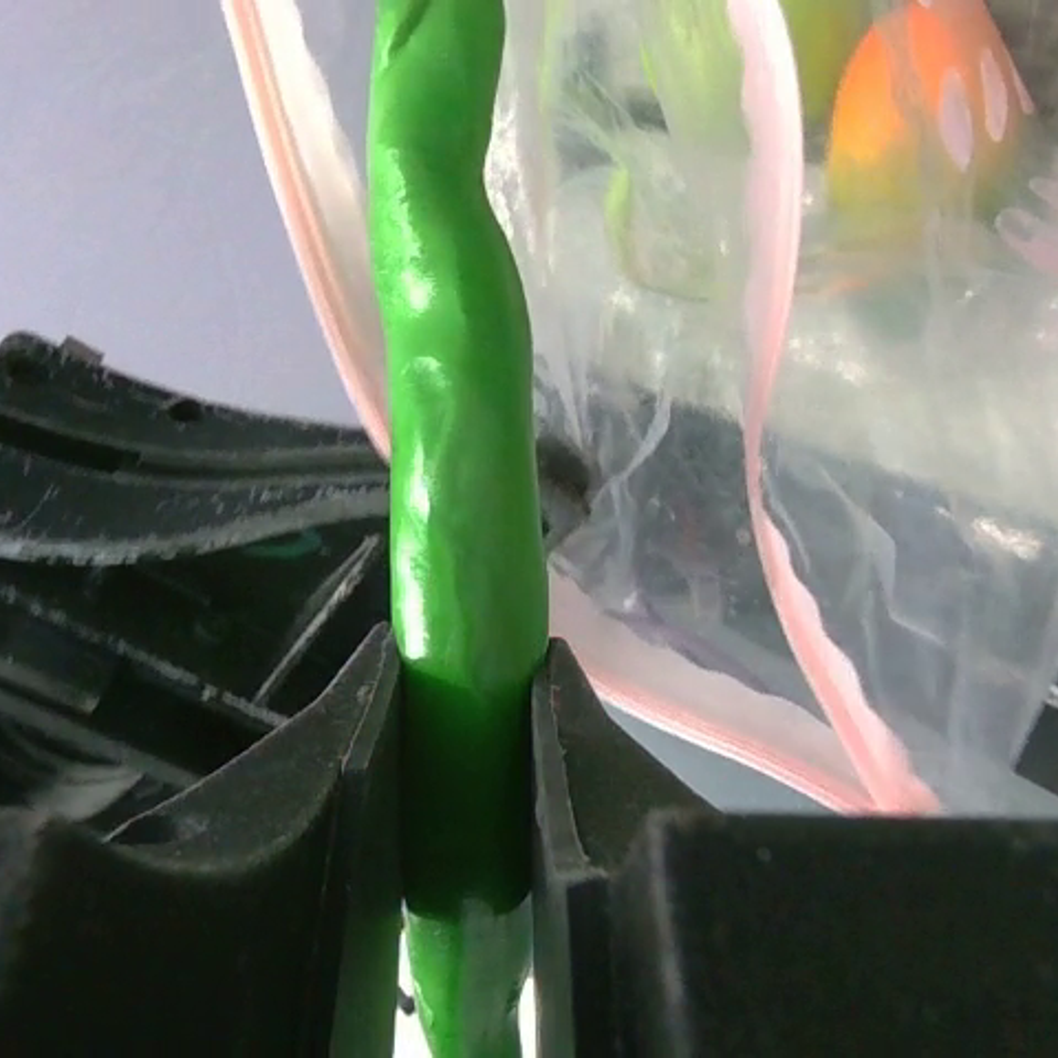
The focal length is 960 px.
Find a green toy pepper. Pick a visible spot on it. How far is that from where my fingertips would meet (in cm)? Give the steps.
Where the fingertips would meet: pixel (478, 645), depth ≈ 14.9 cm
Green toy pepper: pixel (459, 331), depth ≈ 12.4 cm
Ahead = object depth - fingertip depth = 12.4 - 14.9 = -2.5 cm
Right of the fingertips ≈ -0.1 cm
Down from the fingertips ≈ -4.4 cm
Distance = √(ahead² + right² + down²) = √((-2.5)² + (-0.1)² + (-4.4)²) = 5.1 cm
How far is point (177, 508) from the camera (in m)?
0.173
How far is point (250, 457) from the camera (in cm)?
17.9
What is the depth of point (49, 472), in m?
0.177
